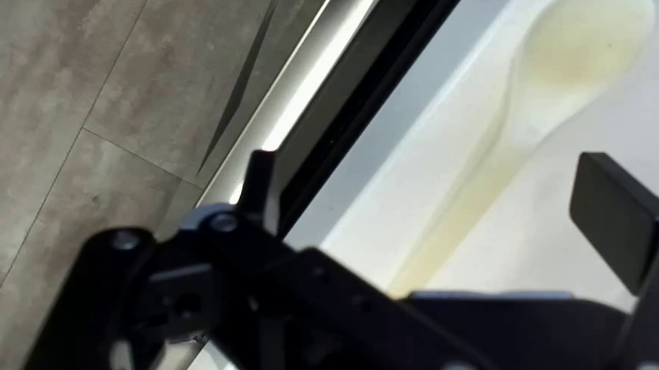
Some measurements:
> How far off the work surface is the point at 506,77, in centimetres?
0.0 centimetres.
